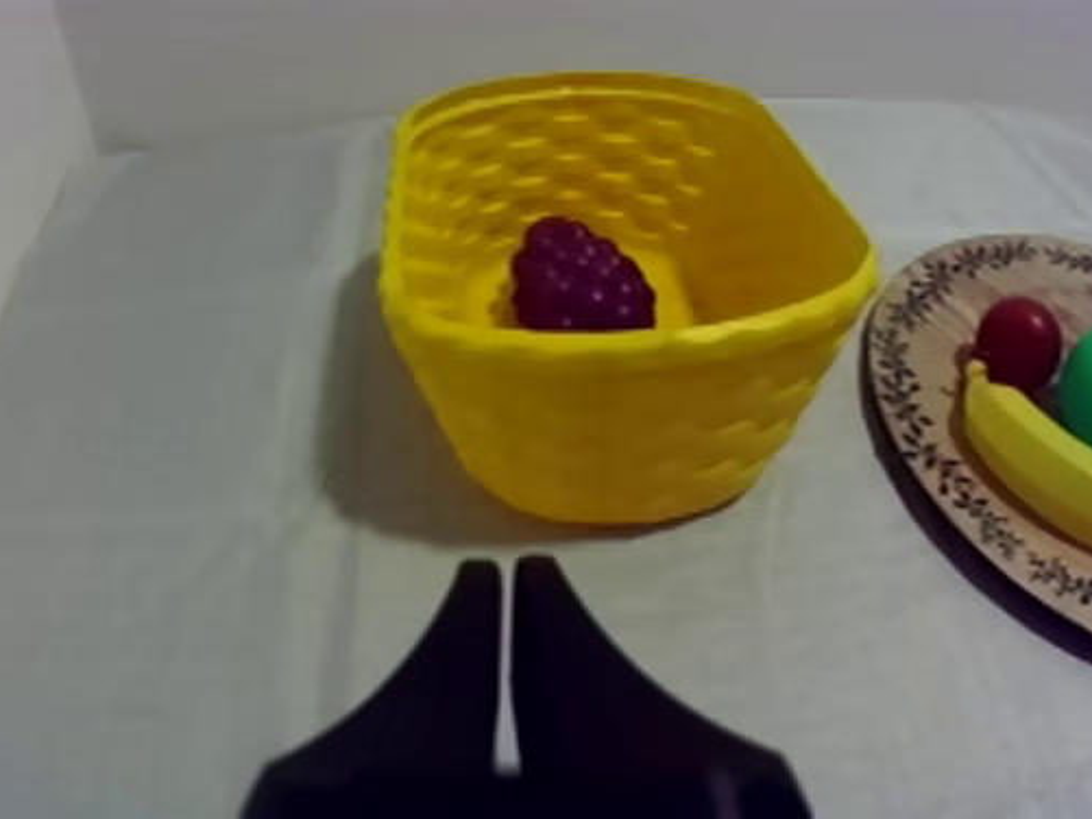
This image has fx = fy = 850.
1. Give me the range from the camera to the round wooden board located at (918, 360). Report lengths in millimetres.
around 400 mm
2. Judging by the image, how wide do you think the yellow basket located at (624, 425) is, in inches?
around 6.9 in
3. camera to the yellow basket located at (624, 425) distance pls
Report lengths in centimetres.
around 29.3 cm
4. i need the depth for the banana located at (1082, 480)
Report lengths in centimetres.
around 29.8 cm
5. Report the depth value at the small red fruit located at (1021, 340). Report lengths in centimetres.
around 36.1 cm
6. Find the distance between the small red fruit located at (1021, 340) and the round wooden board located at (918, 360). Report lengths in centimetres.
around 5.8 cm
